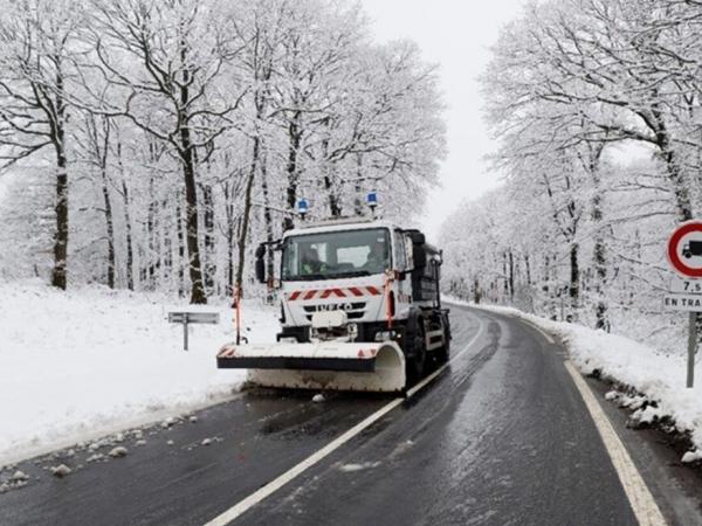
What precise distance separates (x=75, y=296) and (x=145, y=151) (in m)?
16.8

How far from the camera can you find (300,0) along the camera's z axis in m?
22.2

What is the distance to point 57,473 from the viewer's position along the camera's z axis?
5.18m

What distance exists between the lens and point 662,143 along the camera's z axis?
1499 centimetres

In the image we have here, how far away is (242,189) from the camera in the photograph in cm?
3482

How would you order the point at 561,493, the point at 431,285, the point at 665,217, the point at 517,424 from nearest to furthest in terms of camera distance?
the point at 561,493 < the point at 517,424 < the point at 431,285 < the point at 665,217

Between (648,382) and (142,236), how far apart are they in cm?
3680

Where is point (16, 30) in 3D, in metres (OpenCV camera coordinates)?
(-11.17, -7.78, 19.55)

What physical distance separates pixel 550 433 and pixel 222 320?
575 inches

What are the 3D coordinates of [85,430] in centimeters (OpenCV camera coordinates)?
(-307, 195, 675)

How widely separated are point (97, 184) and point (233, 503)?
104ft

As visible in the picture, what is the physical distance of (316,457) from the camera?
5.48 metres

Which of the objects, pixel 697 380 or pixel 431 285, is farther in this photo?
pixel 431 285

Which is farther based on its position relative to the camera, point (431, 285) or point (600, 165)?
point (600, 165)

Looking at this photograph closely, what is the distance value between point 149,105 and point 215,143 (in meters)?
7.55

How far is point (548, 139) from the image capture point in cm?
1546

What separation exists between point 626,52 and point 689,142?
2.07 meters

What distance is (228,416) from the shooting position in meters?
7.51

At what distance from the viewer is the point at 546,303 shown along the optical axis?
122 ft

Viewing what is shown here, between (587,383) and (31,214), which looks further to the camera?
(31,214)

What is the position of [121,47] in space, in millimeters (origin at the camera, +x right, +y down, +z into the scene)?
(-7626, -7174, 19268)

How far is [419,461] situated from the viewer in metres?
5.33

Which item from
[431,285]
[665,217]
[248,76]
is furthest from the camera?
[248,76]
